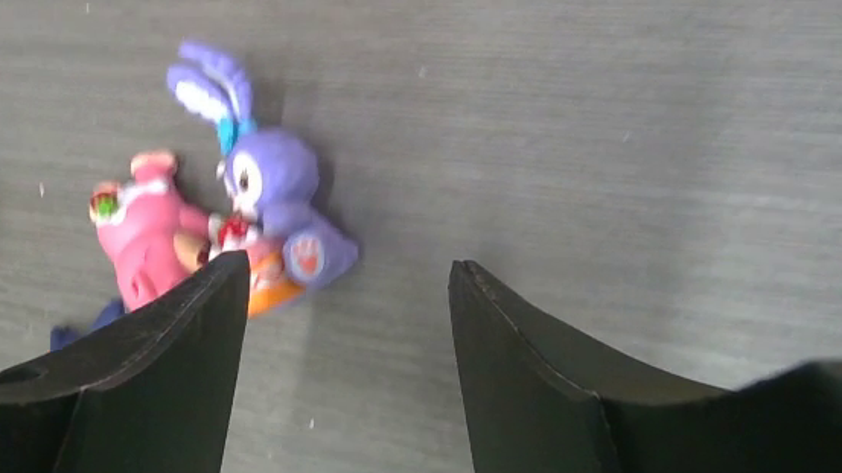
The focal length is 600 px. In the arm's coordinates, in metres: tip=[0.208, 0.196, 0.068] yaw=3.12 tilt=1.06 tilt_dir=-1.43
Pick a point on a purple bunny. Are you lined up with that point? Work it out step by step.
Purple bunny: pixel (268, 166)
Spot straight below the gripper: (393, 282)
Error right in the image ≈ -0.031 m
Error up in the image ≈ 0.033 m
Image right, in the arm's axes = (cos(yaw), sin(yaw)) = (cos(3.12), sin(3.12)) = (-1.000, 0.022)
Image up, in the arm's axes = (-sin(yaw), cos(yaw)) = (-0.022, -1.000)
Move = error right × image right + error up × image up = -0.031 × (-1.000, 0.022) + 0.033 × (-0.022, -1.000) = (0.030, -0.034) m
Target = tip + move = (0.208, 0.196) + (0.030, -0.034) = (0.238, 0.162) m
Distance to move = √(0.030² + (-0.034)²) = 0.045 m
Lined up (within 0.02 m)? 0.045 ≥ 0.02, so no
